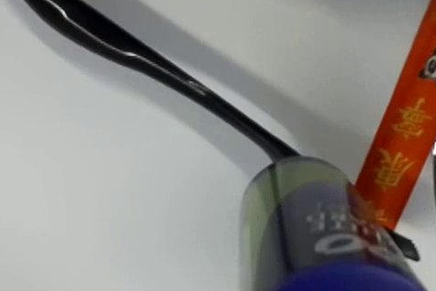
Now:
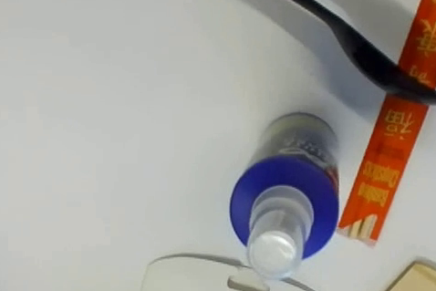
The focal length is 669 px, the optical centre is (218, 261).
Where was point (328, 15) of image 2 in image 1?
[267, 139]
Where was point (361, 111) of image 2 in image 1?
hidden
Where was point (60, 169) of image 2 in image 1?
out of view
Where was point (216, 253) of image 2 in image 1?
out of view
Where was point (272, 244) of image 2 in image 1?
out of view
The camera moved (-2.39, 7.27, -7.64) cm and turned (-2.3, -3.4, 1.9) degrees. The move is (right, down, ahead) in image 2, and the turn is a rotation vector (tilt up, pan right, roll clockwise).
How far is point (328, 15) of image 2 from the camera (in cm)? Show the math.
Same point in image 1: (267, 139)
Lens distortion: small
With the camera's turn undone = (267, 139) rotated by (2.3, 3.4, -1.9) degrees = (303, 108)
Shift in y = 108 - 15 = 93 px
Pixels from centre = 108 - 261 = -153 px
Depth = (focal length * move down - pixels from centre * move ahead) / shift = (669 * 7.27 - (-153) * (-7.64)) / 93 = (4863.63 - 1168.92) / 93 = 3694.71 / 93 = 39.7 cm
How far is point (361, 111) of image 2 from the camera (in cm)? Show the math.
Same point in image 1: hidden, so can't triangulate
Depth ≈ 42.5 cm
